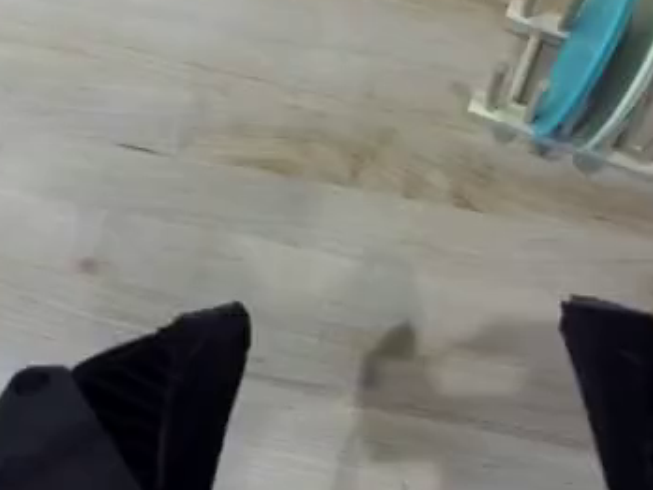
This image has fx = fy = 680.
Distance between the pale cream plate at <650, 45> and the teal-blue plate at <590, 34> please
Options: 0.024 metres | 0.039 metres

0.039 metres

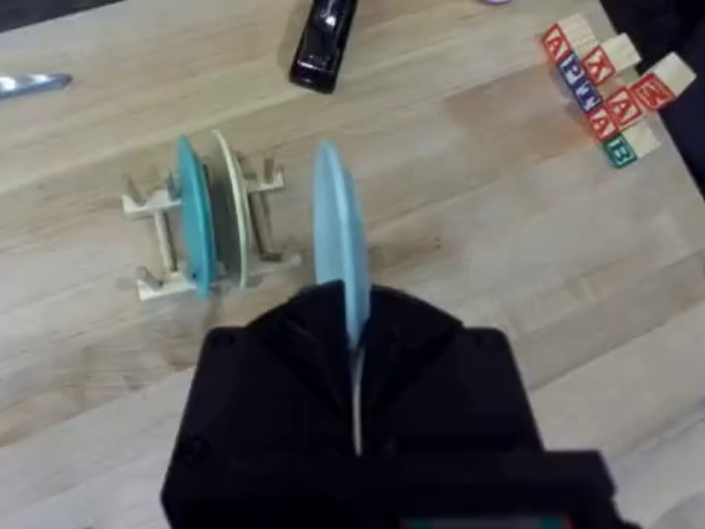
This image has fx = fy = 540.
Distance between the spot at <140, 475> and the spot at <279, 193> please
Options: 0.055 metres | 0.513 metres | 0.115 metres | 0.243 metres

0.243 metres

